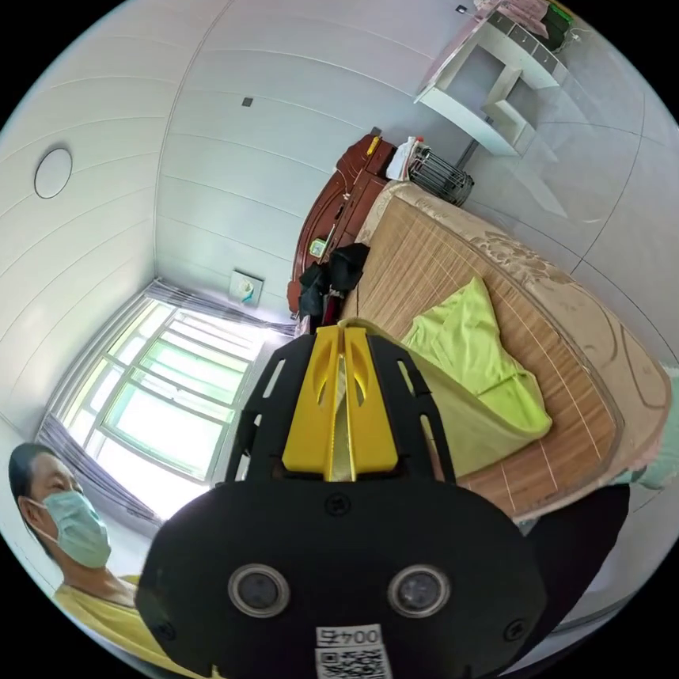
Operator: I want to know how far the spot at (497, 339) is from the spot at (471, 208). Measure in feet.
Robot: 5 feet
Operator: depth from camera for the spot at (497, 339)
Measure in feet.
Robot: 1 foot
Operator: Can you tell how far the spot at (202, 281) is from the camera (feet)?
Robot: 10 feet
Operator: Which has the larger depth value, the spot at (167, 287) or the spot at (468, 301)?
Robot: the spot at (167, 287)
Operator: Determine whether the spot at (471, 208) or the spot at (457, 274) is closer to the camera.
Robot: the spot at (457, 274)
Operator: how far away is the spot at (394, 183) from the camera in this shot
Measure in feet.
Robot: 5 feet
